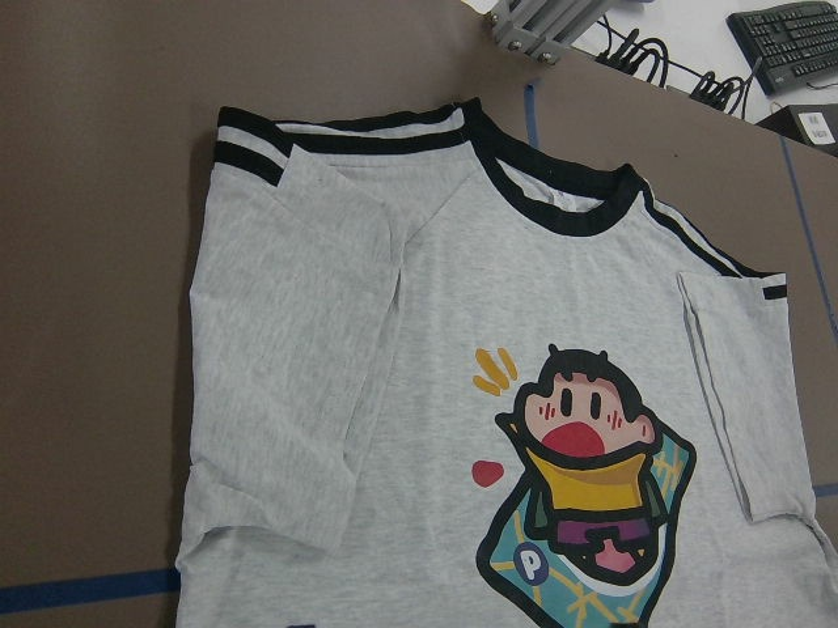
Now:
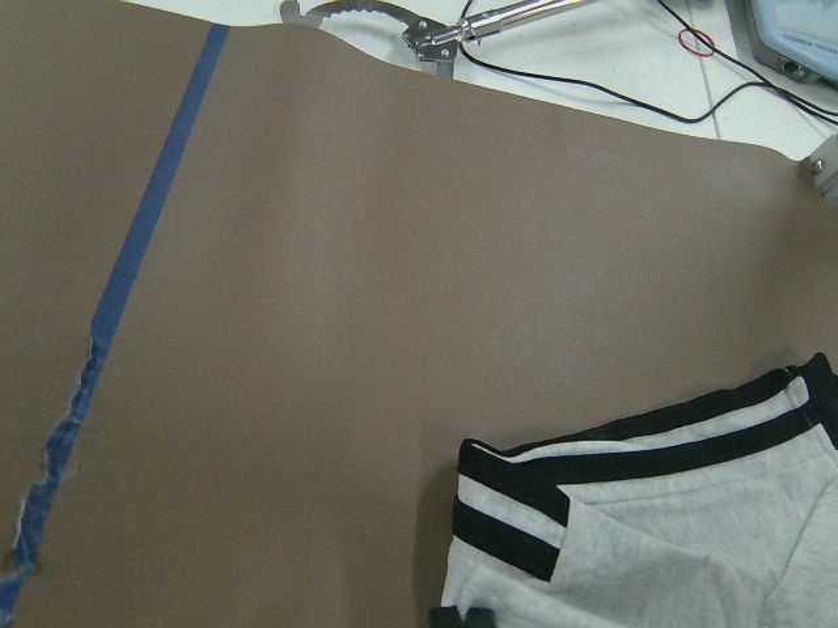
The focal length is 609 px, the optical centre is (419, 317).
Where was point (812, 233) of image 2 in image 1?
[487, 72]
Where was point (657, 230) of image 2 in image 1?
[371, 61]
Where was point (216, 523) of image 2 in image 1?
[13, 273]
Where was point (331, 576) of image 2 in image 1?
[116, 307]
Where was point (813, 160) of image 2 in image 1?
[492, 14]
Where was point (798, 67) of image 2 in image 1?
out of view
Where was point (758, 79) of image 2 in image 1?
out of view
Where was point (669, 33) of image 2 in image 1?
out of view
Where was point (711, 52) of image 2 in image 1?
out of view
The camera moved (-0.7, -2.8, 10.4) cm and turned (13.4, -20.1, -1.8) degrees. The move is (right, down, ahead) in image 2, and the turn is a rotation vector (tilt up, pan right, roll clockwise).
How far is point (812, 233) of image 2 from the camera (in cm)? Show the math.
In image 1: (487, 72)
Lens distortion: small
Corrected for the turn = (487, 72) rotated by (-13.4, 20.1, 1.8) degrees = (716, 216)
Parallax in x = 716 - 812 = -96 px
Pixels from centre = 716 - 419 = 297 px
Depth = (focal length * move right - pixels from centre * move ahead) / parallax = (609 * (-0.7) - 297 * 10.4) / (-96) = (-426.3 - 3088.8) / (-96) = -3515.1 / (-96) = 36.6 cm
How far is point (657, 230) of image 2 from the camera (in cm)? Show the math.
In image 1: (371, 61)
Lens distortion: small
Corrected for the turn = (371, 61) rotated by (-13.4, 20.1, 1.8) degrees = (592, 213)
Parallax in x = 592 - 657 = -65 px
Pixels from centre = 592 - 419 = 173 px
Depth = (focal length * move right - pixels from centre * move ahead) / parallax = (609 * (-0.7) - 173 * 10.4) / (-65) = (-426.3 - 1799.2) / (-65) = -2225.5 / (-65) = 34.2 cm
